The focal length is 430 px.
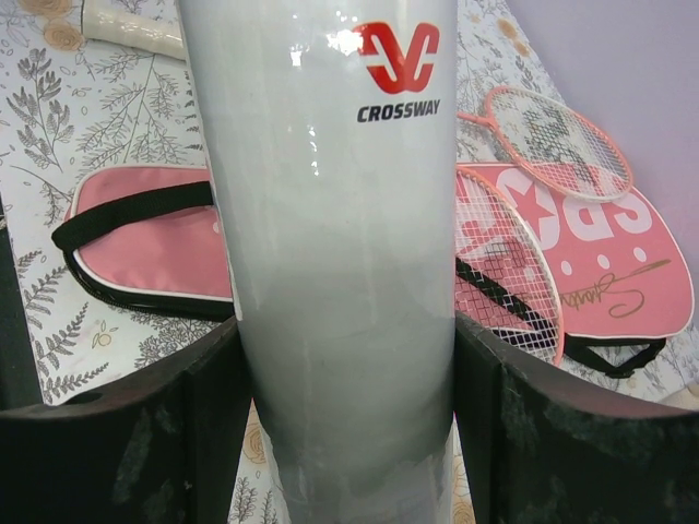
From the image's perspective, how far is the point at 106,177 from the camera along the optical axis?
296 mm

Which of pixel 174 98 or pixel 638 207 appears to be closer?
pixel 174 98

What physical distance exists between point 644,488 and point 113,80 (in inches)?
16.58

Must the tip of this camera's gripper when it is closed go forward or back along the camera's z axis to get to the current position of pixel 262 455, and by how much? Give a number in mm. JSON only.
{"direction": "forward", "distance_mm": 142}

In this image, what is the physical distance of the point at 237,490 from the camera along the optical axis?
10.91 inches

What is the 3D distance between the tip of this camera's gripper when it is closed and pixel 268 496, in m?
0.20

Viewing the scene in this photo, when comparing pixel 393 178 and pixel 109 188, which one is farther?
pixel 109 188

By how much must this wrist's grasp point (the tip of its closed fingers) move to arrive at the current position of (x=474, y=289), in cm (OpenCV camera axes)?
(11.7, 0.3, 25.9)

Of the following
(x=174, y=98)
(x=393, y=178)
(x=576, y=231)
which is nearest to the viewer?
(x=393, y=178)

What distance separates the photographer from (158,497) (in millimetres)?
74

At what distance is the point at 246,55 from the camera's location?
0.07m

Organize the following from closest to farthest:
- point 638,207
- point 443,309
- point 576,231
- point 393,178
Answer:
point 393,178, point 443,309, point 576,231, point 638,207

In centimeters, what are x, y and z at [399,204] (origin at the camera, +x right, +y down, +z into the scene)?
(0.9, -1.2, 8.6)

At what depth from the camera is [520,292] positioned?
0.43 meters

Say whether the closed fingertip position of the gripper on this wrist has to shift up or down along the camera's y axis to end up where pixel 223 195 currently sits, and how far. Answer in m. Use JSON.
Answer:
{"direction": "up", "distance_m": 0.034}

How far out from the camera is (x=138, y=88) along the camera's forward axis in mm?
357

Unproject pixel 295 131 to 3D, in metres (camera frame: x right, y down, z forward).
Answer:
(-0.011, -0.025, 0.078)

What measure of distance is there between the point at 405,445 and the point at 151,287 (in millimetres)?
230

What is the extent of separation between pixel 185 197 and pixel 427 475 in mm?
257

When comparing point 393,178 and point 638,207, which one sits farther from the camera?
point 638,207

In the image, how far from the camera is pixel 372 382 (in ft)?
0.33

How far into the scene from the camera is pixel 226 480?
0.11 meters

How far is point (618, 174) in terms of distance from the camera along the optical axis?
590 mm

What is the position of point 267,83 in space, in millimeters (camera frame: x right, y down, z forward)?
(-15, -32, 75)

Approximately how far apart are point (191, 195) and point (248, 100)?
0.25 m

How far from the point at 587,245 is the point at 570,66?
12.33 inches

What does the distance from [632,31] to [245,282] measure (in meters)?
0.69
